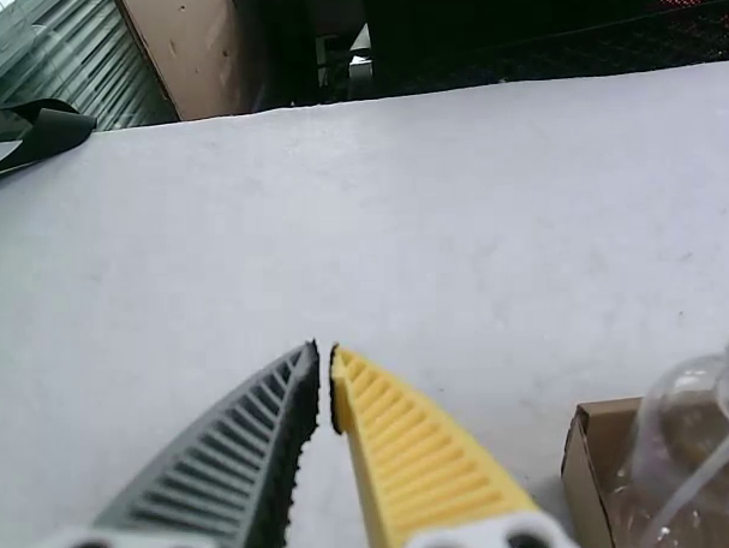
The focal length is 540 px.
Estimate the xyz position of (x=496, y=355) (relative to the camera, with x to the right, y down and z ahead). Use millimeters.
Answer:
(62, 38, 254)

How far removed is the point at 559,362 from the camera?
245 millimetres

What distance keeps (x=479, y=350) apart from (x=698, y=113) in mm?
230

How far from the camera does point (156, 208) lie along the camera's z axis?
399 mm

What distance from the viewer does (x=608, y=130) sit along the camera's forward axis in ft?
1.171

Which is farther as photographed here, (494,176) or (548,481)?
(494,176)

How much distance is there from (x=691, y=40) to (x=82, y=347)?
0.622m

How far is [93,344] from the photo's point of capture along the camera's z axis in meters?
0.311

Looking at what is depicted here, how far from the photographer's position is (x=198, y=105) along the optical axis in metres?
1.159

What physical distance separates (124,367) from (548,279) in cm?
23.0

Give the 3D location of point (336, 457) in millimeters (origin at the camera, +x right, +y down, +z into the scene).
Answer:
(-12, 80, 237)

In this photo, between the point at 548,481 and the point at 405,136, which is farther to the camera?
the point at 405,136

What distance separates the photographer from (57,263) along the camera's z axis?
37.6cm

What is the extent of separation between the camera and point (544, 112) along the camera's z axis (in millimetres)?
386

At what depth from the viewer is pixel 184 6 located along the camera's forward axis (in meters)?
1.099

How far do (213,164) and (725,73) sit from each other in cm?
37.5

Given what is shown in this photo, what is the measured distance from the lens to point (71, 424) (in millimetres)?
275

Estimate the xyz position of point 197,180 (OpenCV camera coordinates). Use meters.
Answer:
(-0.128, -0.071, 0.415)

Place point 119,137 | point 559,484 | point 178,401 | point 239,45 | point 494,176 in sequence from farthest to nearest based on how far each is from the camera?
point 239,45, point 119,137, point 494,176, point 178,401, point 559,484

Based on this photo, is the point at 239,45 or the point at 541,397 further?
the point at 239,45

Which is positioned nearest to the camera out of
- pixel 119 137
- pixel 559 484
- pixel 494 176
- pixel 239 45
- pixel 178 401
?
pixel 559 484

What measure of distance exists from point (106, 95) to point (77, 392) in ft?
3.069

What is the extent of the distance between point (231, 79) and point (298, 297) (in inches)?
45.10
